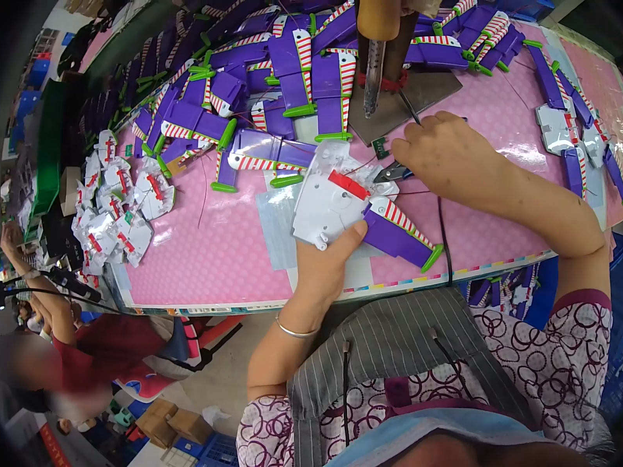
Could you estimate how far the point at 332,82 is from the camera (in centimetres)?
24.5

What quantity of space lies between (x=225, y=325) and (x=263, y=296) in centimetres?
78.8

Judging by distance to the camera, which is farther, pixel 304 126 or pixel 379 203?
pixel 304 126

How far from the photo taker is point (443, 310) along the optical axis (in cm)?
23.8

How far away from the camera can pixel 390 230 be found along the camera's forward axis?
0.259 metres

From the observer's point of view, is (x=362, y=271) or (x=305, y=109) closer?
(x=305, y=109)

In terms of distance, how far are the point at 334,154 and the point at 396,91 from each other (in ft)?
0.362

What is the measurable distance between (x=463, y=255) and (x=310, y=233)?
20.5 centimetres

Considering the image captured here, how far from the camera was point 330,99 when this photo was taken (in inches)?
10.02

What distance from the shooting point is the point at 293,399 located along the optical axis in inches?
8.26

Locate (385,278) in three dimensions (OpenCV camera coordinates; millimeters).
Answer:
(99, 60, 305)

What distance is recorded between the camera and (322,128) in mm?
265

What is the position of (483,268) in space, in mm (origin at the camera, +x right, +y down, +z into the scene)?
(236, 47, 265)

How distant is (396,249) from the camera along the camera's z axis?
0.269 m

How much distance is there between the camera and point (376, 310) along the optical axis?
0.928 ft

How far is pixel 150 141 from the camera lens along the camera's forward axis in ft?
1.021

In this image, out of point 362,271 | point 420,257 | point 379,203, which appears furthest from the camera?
point 362,271

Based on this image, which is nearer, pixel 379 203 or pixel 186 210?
pixel 379 203

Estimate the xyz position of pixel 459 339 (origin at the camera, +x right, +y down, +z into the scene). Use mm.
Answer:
(155, 111, 199)

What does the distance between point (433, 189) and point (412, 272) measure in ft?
0.442

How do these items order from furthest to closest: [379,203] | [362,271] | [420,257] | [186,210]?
[186,210] → [362,271] → [420,257] → [379,203]

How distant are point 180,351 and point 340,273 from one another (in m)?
0.862

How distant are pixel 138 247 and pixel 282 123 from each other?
0.369 metres
